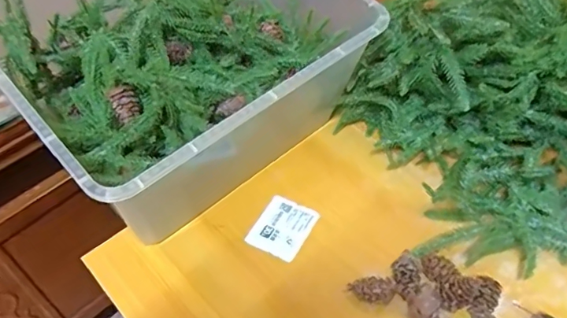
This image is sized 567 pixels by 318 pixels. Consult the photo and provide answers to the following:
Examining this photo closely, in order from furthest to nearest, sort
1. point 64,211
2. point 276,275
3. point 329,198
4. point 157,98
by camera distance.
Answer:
point 64,211 > point 329,198 > point 276,275 > point 157,98

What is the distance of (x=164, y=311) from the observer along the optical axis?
1.333 ft

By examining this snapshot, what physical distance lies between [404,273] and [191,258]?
182 millimetres

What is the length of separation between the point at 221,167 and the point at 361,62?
0.567 ft

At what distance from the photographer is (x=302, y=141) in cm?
53.7

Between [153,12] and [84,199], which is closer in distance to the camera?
[153,12]

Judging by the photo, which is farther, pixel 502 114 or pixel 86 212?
pixel 86 212

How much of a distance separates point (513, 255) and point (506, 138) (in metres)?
0.11

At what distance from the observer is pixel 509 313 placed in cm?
39.3

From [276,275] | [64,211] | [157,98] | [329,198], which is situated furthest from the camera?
[64,211]

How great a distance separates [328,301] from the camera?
1.330 feet

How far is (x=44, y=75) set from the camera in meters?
0.49

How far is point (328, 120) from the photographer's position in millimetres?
549

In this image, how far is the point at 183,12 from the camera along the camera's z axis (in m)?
0.46

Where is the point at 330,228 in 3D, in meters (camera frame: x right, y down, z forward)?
(0.044, 0.065, 0.461)

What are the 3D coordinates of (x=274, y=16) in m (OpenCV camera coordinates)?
(-0.010, -0.153, 0.529)

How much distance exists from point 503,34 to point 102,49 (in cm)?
37.1

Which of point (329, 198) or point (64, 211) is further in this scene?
point (64, 211)

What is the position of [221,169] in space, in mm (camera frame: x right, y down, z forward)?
(-61, 10, 486)

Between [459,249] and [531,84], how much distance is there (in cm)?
16.0

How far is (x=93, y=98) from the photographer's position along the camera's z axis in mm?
412

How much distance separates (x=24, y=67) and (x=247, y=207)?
0.24 metres

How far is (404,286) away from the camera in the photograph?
0.39m
